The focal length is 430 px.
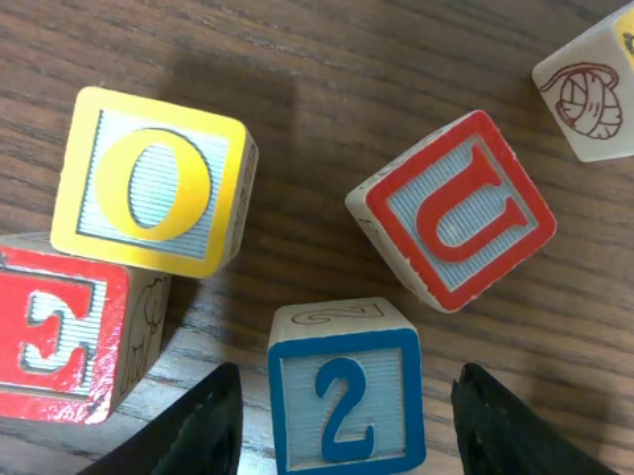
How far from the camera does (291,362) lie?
8.0 cm

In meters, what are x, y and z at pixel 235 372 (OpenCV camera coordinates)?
(-0.017, 0.029, 0.094)

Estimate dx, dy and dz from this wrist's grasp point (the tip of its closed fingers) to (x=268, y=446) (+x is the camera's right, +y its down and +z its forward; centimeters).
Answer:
(-1.8, 2.1, 1.7)

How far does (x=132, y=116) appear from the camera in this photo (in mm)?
75

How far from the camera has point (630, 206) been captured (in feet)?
0.371

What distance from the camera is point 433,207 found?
0.264 ft

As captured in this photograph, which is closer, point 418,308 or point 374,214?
point 374,214

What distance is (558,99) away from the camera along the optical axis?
0.346 feet

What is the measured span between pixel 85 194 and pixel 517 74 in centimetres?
10.5

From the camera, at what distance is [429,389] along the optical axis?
0.114 m

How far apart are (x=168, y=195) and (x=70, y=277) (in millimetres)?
22

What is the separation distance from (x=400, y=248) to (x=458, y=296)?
0.015 metres

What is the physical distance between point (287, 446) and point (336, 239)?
0.050 metres

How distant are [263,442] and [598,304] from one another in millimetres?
99

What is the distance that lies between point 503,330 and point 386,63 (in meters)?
0.077

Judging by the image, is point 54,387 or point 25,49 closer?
point 54,387

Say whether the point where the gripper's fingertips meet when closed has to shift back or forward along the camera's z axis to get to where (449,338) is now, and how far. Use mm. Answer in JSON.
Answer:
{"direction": "forward", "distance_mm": 18}

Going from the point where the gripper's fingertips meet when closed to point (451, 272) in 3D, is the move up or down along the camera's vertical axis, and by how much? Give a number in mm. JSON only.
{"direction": "up", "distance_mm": 27}

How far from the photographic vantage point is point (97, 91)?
0.247ft

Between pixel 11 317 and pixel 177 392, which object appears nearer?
pixel 11 317

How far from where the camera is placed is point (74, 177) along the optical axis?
0.075 m

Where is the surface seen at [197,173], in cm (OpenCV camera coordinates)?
(-2.1, -1.1, 7.7)

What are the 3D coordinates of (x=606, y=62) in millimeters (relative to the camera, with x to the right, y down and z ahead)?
(61, -37, 86)

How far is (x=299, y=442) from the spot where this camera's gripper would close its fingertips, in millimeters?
17

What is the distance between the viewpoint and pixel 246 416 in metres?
0.111
